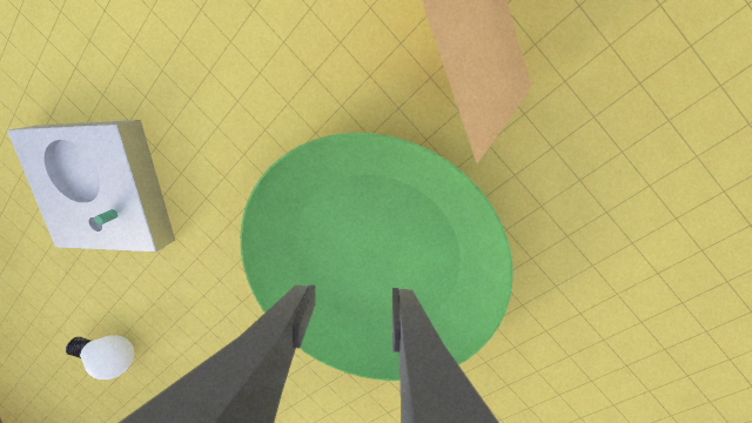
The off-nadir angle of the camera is 26°.
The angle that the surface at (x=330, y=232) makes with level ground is 0°.
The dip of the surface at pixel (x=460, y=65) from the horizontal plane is 76°.
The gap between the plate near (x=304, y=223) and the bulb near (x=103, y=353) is 5 inches.
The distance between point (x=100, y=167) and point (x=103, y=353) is 6 inches.
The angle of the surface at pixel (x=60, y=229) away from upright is 90°.
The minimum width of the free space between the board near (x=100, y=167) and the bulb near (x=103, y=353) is 3 inches.
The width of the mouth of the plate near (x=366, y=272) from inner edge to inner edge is 6 inches.
